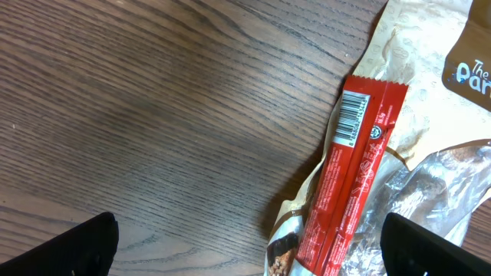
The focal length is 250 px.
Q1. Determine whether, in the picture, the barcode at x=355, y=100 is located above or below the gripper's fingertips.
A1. above

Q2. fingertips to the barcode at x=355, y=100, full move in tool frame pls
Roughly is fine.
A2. 3 in to the right, then 1 in up, then 3 in forward

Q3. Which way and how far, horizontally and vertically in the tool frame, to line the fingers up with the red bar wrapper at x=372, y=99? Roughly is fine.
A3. 3 in to the right, then 1 in up

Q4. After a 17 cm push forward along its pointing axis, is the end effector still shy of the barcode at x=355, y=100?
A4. no

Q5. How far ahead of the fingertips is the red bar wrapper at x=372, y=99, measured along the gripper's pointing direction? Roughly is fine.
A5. 3 in

